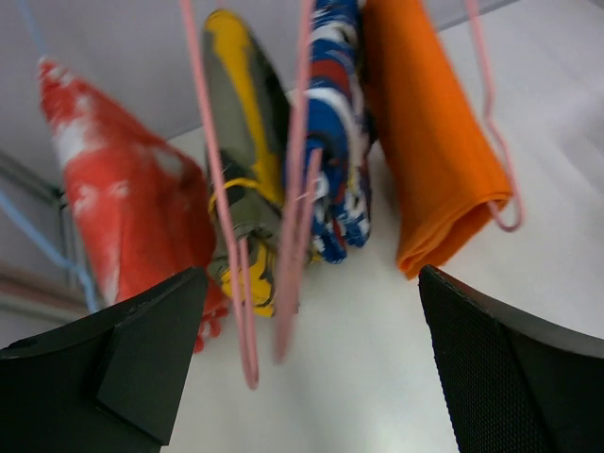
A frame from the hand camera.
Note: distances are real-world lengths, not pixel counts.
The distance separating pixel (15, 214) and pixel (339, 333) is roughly 55.3 cm.
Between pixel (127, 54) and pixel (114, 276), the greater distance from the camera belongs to pixel (127, 54).
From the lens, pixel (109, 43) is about 53.4 cm away.
